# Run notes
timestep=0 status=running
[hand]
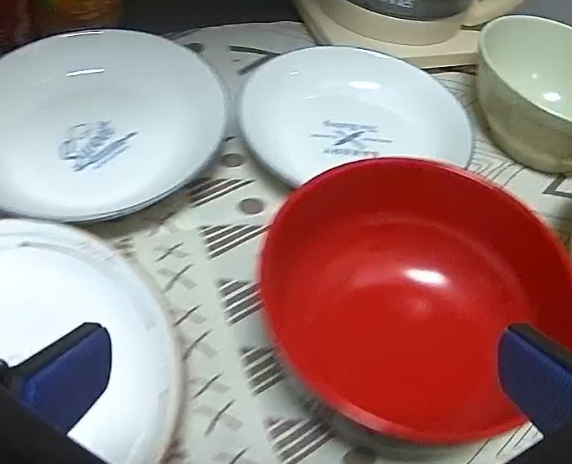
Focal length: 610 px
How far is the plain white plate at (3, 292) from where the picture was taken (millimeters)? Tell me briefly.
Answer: Depth: 338mm.
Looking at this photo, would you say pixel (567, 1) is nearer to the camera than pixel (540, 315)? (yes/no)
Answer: no
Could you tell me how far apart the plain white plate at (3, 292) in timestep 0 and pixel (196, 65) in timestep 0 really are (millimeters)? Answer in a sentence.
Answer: They're about 228mm apart.
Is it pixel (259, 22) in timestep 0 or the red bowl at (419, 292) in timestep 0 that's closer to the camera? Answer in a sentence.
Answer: Pretty sure it's the red bowl at (419, 292) in timestep 0.
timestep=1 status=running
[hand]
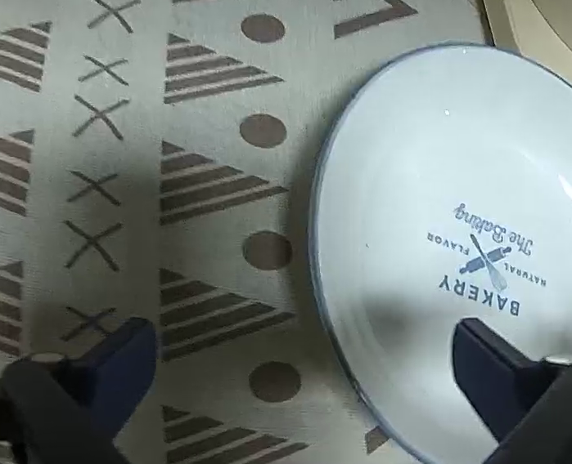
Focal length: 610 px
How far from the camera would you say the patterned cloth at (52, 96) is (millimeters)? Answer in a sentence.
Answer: It's 208mm away.
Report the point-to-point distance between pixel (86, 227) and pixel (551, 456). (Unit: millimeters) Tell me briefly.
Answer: Close to 168mm.
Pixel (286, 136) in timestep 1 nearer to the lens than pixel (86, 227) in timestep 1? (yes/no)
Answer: no
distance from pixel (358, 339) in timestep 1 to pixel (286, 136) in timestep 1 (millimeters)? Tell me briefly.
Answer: Somewhere around 84mm.
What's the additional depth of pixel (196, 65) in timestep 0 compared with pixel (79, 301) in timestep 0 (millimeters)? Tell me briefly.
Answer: About 117mm further away.
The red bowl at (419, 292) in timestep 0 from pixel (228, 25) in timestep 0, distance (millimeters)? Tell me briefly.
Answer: About 333mm.
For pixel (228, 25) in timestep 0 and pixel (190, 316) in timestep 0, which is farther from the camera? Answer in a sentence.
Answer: Pixel (228, 25) in timestep 0 is further away.
